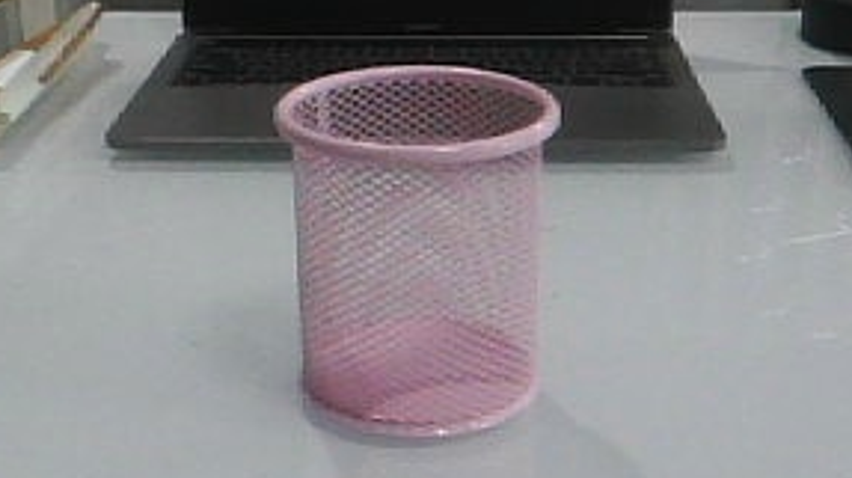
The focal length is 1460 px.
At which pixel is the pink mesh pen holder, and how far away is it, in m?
(423, 188), 0.429 m
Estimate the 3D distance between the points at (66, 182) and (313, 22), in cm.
26.1
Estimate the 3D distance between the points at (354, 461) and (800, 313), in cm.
19.2
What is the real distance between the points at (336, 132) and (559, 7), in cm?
42.7
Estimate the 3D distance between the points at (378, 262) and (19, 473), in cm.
12.9
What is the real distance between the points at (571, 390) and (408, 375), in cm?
7.2
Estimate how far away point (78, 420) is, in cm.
47.8
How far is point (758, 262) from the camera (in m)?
0.60
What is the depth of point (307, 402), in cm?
48.3
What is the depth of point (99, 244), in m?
0.62
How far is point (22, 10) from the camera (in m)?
0.76
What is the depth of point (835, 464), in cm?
45.3
